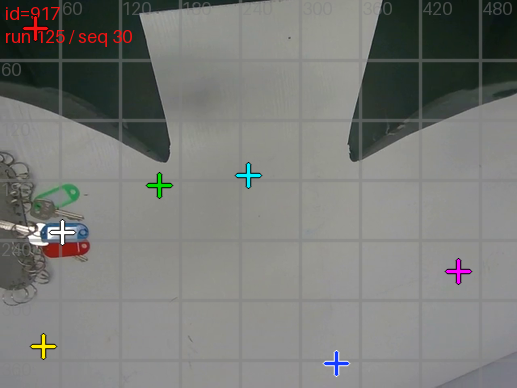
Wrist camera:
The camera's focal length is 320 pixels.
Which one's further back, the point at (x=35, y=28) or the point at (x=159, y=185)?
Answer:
the point at (x=159, y=185)
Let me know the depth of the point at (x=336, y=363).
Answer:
approx. 52.5cm
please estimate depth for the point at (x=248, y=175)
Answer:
approx. 40.8cm
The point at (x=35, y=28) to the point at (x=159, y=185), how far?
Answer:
approx. 32.7cm
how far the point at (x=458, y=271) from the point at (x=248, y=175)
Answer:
approx. 42.9cm
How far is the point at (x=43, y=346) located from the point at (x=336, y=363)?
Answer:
approx. 43.2cm
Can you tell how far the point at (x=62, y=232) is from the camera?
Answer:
approx. 35.9cm
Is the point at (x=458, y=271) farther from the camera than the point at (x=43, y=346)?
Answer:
yes
